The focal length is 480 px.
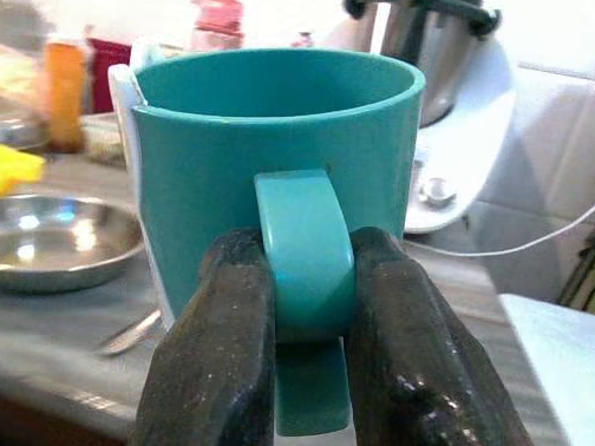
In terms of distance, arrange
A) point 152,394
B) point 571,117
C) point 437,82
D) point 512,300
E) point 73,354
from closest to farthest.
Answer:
point 152,394
point 73,354
point 512,300
point 437,82
point 571,117

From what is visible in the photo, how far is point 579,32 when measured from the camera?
30.97 inches

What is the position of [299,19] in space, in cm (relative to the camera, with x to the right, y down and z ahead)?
(0.3, -36.0, 85.1)

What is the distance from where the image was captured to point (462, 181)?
0.596 m

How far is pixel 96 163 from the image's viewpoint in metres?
0.673

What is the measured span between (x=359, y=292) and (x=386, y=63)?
8.5cm

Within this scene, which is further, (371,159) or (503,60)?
(503,60)

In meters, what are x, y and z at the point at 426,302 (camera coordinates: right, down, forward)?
(0.019, 0.011, 0.069)

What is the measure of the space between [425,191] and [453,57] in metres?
0.186

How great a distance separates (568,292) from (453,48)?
0.475 meters

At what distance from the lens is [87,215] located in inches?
16.75

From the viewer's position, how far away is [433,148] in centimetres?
62.4

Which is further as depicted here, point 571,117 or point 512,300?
point 571,117

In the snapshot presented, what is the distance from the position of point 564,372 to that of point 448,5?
1.413 ft

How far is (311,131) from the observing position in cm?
9.1

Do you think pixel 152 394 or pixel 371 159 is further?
pixel 371 159

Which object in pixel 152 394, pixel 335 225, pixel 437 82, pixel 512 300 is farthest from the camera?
pixel 437 82

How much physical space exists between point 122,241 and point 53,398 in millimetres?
166

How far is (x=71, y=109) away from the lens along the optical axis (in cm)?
67.7

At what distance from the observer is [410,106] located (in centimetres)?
10.8

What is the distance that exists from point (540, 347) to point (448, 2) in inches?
16.04

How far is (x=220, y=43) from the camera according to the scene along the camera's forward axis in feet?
2.351

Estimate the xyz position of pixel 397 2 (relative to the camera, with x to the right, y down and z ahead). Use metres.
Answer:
(0.121, -0.267, 0.587)
